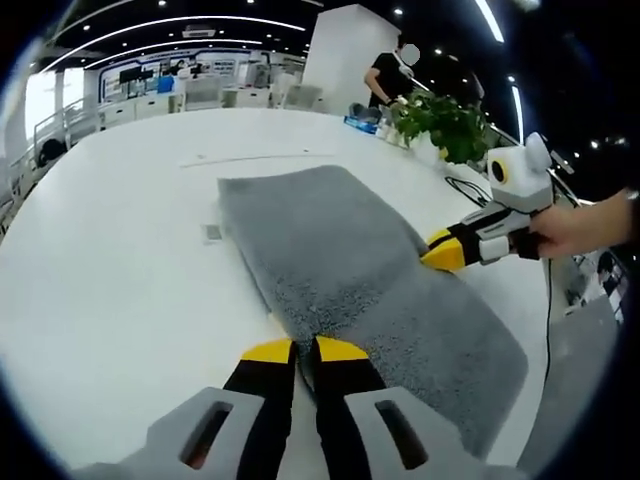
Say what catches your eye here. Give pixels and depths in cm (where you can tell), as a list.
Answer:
- big white round worktop (110, 260)
- leafy green potted plant (440, 120): 50.4 cm
- fuzzy grey rectangular towel (360, 270): 15.8 cm

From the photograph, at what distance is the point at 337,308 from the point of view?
13.2cm

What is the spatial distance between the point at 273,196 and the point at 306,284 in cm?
10.6

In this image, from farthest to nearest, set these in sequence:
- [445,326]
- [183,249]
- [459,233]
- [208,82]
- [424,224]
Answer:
[208,82]
[424,224]
[459,233]
[183,249]
[445,326]

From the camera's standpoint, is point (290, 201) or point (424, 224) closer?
point (290, 201)

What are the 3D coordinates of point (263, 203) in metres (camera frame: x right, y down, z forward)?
(-0.047, -0.038, 0.197)

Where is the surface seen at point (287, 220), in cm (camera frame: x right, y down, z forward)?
(-2.2, -2.0, 18.6)

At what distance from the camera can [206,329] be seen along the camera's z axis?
116mm

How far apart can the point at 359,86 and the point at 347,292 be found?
10.422ft

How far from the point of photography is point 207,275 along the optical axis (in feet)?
0.478

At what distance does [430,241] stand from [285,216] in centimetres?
16.1

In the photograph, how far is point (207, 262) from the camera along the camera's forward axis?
15.4cm

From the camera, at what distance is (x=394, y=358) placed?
0.359ft

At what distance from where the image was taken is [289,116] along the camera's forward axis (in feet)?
2.293

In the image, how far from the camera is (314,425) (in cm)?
8.6

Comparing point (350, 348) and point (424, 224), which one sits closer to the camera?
point (350, 348)

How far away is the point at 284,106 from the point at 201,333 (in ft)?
8.831

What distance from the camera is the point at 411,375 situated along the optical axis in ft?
0.331
